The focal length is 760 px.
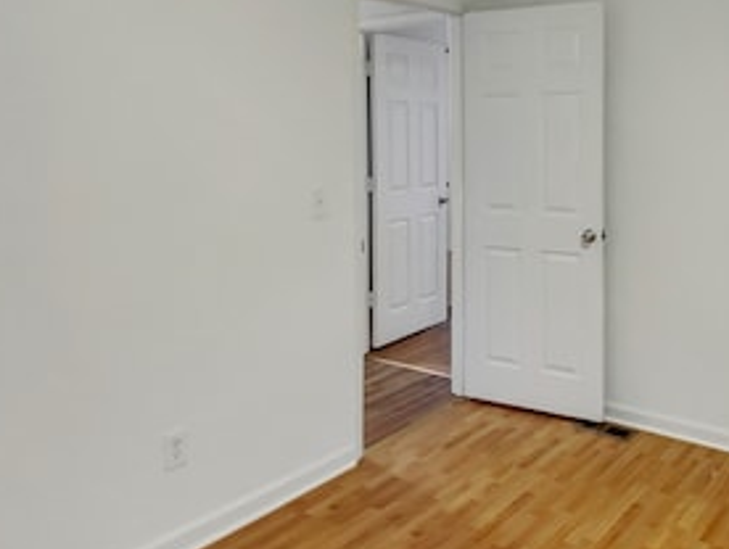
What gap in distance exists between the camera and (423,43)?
560 centimetres

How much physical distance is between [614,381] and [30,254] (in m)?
2.59

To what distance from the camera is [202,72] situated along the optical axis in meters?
2.79

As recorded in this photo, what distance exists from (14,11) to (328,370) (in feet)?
5.62

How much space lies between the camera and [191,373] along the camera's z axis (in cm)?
283

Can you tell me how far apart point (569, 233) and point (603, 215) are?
0.65 feet

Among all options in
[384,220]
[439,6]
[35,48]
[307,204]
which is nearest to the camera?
[35,48]

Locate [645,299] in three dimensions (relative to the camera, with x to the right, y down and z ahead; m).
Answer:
(1.37, 0.12, 3.50)

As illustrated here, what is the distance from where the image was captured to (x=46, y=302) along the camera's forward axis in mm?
2452

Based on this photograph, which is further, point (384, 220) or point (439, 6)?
point (384, 220)

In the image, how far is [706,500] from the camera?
110 inches

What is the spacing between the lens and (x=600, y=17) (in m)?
3.42

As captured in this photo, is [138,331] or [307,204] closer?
[138,331]

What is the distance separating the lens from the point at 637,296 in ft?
11.6

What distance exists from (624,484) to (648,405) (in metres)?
0.65

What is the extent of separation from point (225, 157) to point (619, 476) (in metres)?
2.03

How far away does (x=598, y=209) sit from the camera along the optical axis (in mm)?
3526

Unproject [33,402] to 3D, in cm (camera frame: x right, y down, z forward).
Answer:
(-93, 37, 244)

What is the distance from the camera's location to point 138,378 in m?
2.69

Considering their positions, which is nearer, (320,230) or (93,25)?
(93,25)

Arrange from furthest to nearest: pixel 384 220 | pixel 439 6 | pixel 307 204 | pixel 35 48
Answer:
pixel 384 220
pixel 439 6
pixel 307 204
pixel 35 48

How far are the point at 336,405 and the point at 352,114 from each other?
1.25 m

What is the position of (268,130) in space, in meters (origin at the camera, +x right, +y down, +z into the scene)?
(-0.34, -0.55, 3.01)
